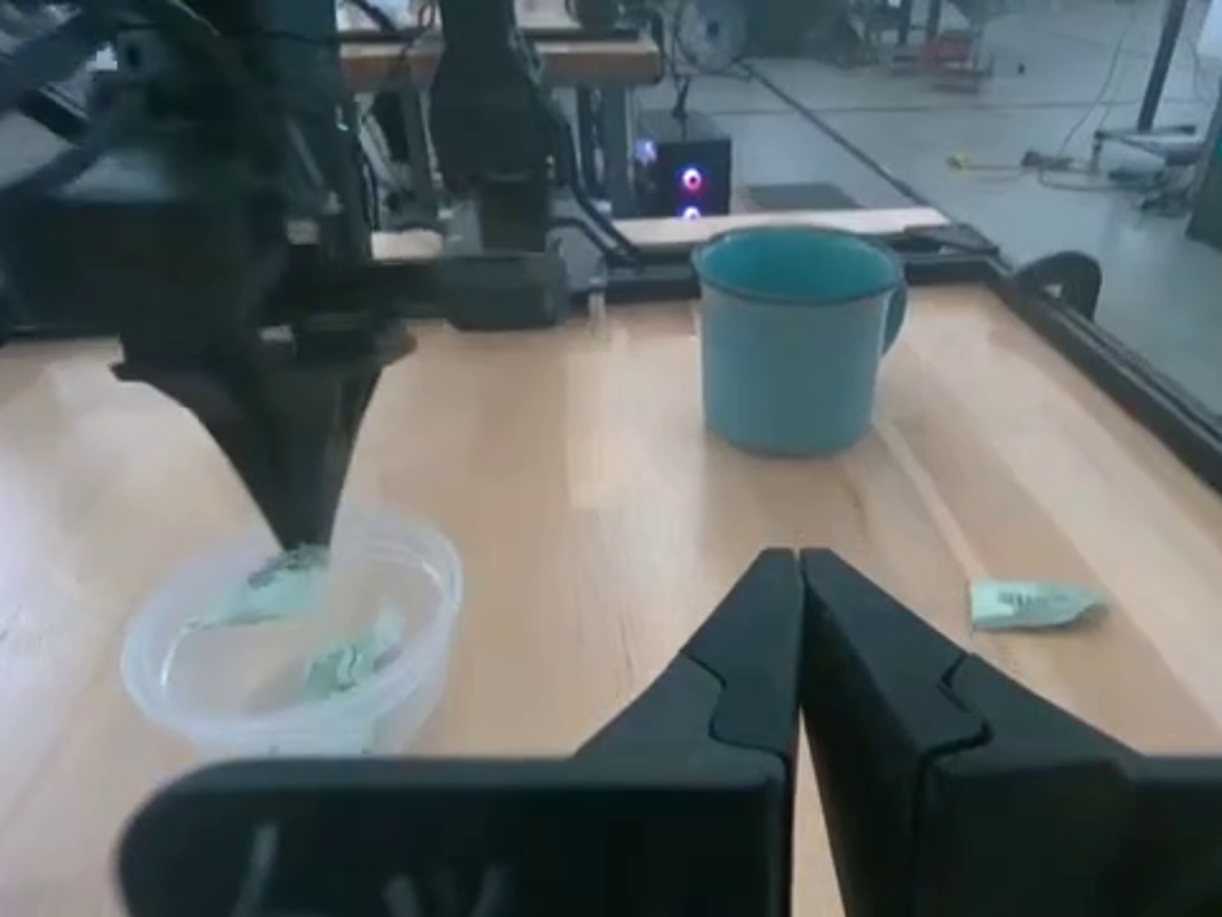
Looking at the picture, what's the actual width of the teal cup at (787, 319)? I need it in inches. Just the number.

4.1

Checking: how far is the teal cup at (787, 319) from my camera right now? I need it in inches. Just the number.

16.0

